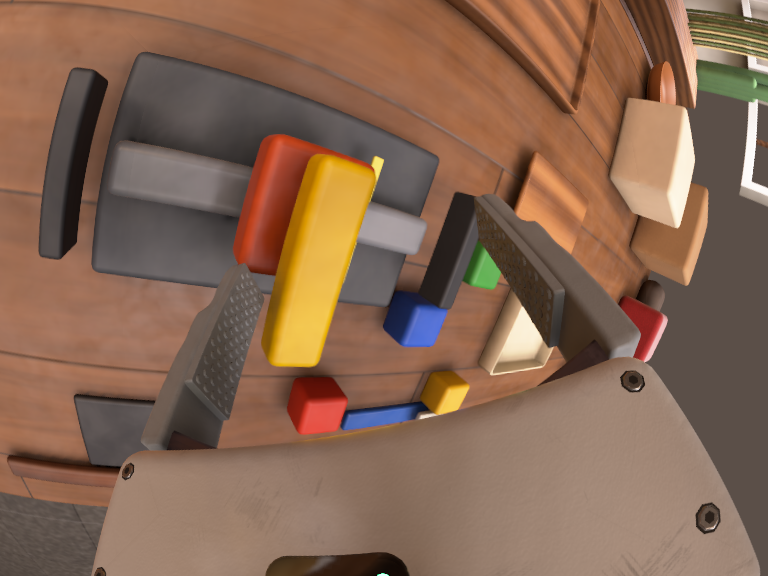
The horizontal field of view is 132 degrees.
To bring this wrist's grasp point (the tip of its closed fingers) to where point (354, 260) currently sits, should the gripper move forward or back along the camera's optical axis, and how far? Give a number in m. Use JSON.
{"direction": "forward", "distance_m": 0.111}

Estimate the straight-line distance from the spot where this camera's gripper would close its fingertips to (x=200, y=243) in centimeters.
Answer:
11.5

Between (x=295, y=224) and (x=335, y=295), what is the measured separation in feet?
0.121

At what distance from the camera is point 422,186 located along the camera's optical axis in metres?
0.261

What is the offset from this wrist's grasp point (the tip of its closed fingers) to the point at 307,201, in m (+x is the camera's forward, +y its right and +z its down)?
(-0.015, -0.021, -0.019)

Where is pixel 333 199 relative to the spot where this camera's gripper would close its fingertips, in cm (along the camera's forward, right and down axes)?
(-1.3, -1.1, -1.9)

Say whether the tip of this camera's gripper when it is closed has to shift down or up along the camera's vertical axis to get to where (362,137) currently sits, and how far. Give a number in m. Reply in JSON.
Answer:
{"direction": "up", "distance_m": 0.089}

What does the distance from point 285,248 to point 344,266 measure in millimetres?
28

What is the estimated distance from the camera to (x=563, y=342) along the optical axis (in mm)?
85

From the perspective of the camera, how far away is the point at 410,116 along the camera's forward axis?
10.18 inches

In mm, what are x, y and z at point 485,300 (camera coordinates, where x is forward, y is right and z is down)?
(413, 129, 16)

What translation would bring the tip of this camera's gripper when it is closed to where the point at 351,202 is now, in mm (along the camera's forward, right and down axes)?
(-9, -4, -19)

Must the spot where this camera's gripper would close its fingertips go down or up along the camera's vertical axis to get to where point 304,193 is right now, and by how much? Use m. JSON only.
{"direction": "up", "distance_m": 0.023}

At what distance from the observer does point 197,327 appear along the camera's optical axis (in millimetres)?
108

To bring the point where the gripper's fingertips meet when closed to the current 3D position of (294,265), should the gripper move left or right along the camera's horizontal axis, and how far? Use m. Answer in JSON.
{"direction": "left", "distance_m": 0.027}

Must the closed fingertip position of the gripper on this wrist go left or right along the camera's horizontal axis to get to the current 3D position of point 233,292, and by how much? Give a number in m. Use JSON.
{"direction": "left", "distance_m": 0.051}

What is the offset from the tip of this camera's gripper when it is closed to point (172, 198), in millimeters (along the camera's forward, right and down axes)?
(5, -103, -31)

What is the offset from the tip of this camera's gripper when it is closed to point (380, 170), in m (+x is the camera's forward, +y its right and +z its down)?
(0.068, 0.008, -0.062)

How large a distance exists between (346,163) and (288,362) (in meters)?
0.094

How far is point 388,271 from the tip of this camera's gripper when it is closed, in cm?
13.3
